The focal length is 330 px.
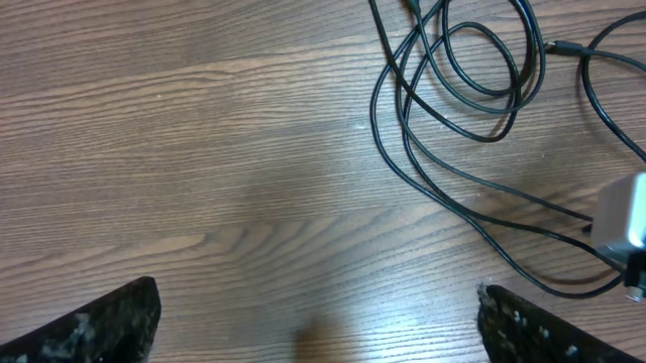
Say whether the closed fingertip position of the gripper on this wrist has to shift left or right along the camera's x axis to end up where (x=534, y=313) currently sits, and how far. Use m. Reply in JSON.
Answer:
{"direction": "right", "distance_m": 0.049}

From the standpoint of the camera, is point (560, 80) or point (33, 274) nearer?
point (560, 80)

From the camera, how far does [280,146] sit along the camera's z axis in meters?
0.32

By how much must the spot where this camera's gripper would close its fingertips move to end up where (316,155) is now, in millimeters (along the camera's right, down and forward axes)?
(-6, -59, 219)

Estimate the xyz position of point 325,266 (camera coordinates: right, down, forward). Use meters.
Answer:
(0.002, 0.083, 0.323)

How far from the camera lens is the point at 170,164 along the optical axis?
12.63 inches

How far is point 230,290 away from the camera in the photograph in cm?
33.0

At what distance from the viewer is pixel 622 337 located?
31.7cm

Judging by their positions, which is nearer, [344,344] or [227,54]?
[227,54]

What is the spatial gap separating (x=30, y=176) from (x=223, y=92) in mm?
217

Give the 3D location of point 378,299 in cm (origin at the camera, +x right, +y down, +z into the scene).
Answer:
(5.3, 11.7, 32.4)

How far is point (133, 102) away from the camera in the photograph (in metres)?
0.32

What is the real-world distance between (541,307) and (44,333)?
381mm

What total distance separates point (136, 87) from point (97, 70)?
0.04 meters

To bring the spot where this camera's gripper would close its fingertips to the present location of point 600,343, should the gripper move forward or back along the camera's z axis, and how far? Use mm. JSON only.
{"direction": "back", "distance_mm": 33}

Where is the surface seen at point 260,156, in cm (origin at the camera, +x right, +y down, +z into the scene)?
(-6.1, -2.4, 31.6)

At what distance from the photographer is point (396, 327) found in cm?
32.6

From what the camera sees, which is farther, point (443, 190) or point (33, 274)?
point (33, 274)

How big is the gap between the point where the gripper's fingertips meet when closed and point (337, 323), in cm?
25.7

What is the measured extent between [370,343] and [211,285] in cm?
17.1

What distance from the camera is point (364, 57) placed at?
0.998 ft

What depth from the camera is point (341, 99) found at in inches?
12.13

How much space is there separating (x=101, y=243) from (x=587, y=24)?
0.51 metres

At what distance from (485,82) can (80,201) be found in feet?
1.35

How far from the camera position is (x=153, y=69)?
1.028ft
